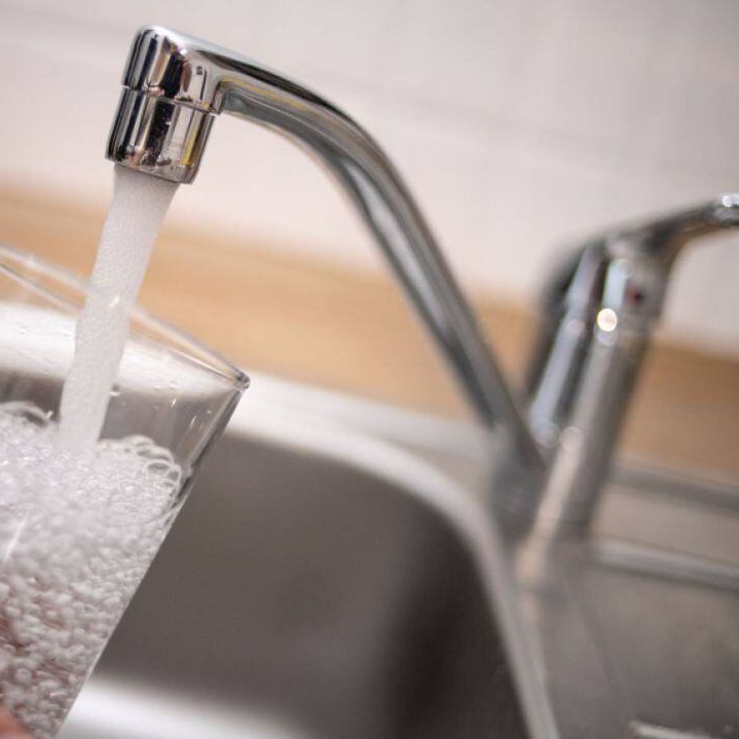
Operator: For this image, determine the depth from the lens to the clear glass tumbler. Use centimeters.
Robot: 40 centimetres.
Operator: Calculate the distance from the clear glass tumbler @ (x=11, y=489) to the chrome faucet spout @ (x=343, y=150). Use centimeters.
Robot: 17 centimetres.
